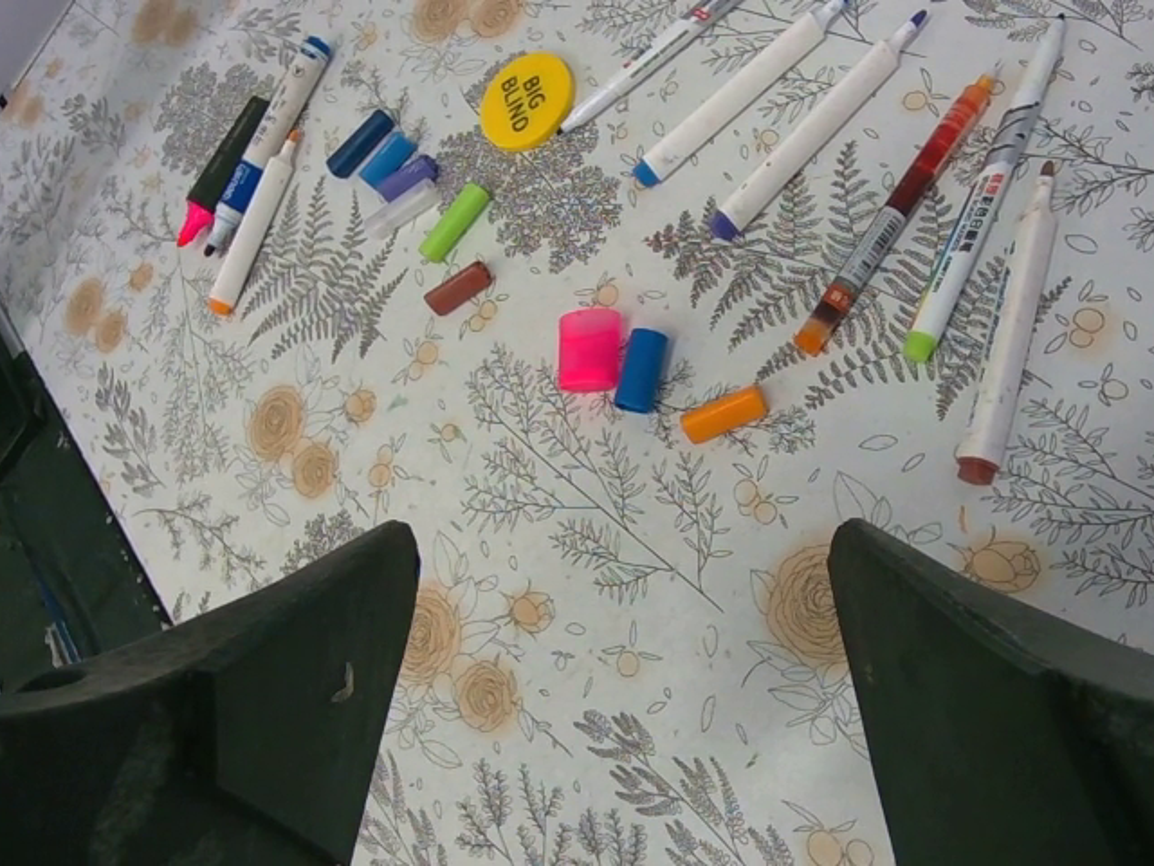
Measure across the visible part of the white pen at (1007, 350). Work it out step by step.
Physical size ≈ 10.8 cm
Endpoints: (972, 483), (1054, 176)
Size in pixels = √((1054 - 972)² + (483 - 176)²) = 318 px
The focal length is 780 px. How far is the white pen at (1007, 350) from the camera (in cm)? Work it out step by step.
Distance = focal length · physical size / size in pixels = 780 · 10.8 / 318 = 26.5 cm
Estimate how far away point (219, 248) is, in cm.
44.7
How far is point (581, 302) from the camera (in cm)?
33.5
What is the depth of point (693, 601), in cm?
28.4
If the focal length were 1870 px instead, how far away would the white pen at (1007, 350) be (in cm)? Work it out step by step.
Distance = focal length · physical size / size in pixels = 1870 · 10.8 / 318 = 63.5 cm
